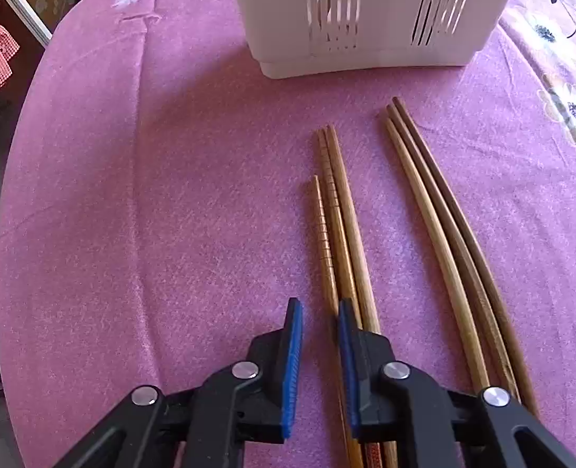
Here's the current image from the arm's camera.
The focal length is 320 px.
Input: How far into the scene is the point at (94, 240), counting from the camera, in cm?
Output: 15.8 centimeters.
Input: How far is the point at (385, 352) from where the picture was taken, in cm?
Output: 8.8 centimeters.
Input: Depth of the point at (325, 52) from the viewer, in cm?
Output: 14.8 centimeters.
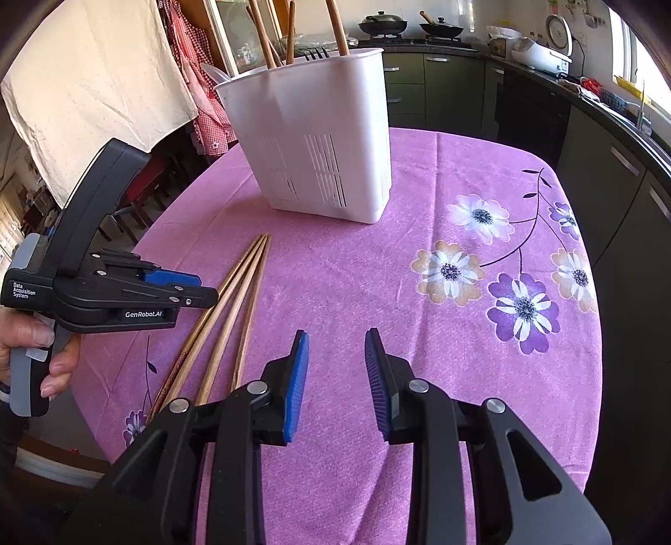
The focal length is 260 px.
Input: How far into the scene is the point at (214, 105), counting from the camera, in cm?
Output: 90.3 centimeters.
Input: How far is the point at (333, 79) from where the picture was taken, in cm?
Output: 13.3 centimeters.
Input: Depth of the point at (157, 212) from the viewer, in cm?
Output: 188.4 centimeters.
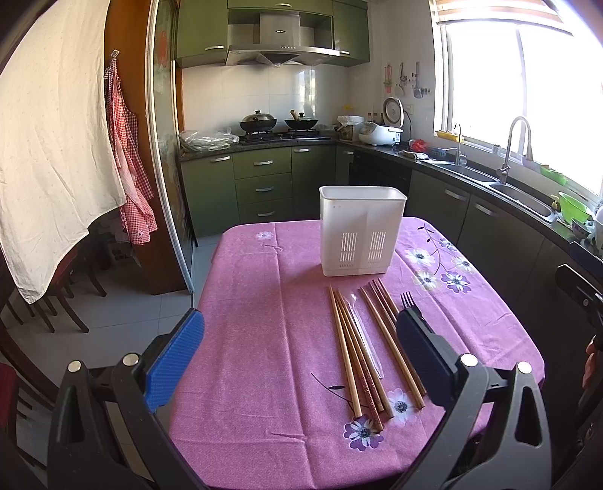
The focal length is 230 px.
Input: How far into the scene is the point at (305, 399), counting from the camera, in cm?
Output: 23.7 centimeters.
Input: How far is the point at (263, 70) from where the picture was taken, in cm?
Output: 174.4 centimeters.
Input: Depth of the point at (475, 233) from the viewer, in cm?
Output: 81.7 centimeters.
